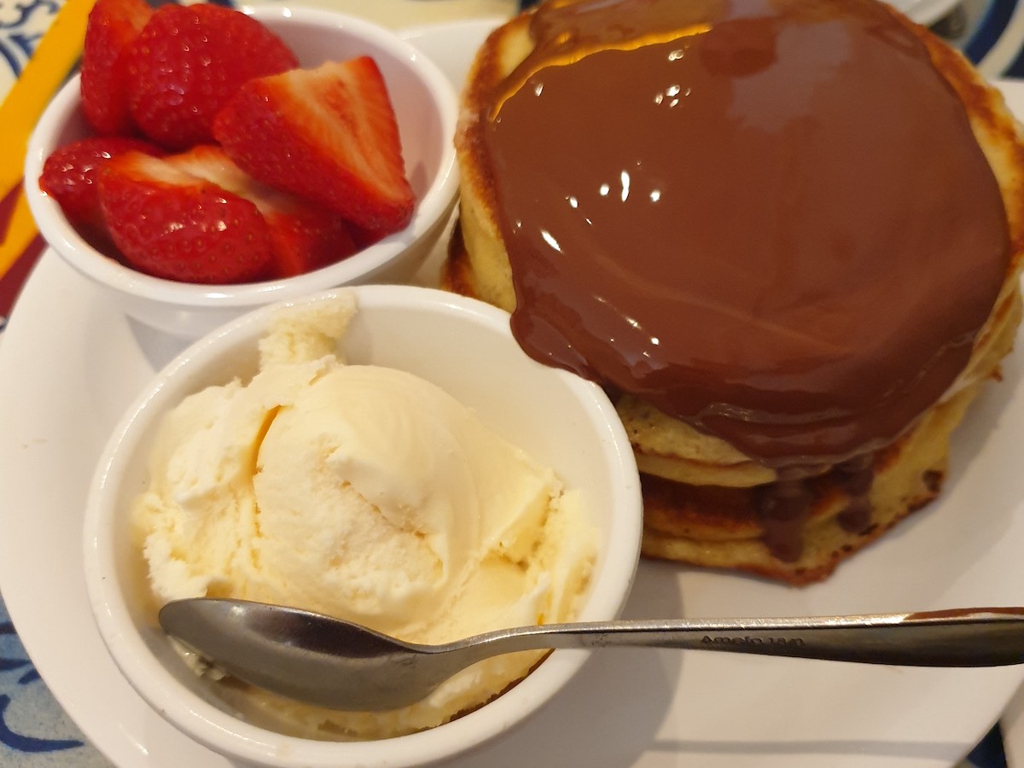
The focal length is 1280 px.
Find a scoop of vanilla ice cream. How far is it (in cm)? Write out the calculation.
Location: (358, 514)
Edge pixels: (162, 424), (572, 608)
Size in pixels = sqrt((572 - 162)^2 + (608 - 424)^2) = 449 px
Physical size ≈ 7.3 cm
Distance from the camera = focal length * physical size / size in pixels = 1280 * 7.3 / 449 = 20.8 cm
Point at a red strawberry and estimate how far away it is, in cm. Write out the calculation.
Location: (323, 140)
Edge pixels: (237, 93), (414, 195)
Size in pixels = sqrt((414 - 237)^2 + (195 - 93)^2) = 204 px
Physical size ≈ 3.9 cm
Distance from the camera = focal length * physical size / size in pixels = 1280 * 3.9 / 204 = 24.5 cm
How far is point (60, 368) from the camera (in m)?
0.26
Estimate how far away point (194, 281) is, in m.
0.24
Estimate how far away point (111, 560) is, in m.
0.20
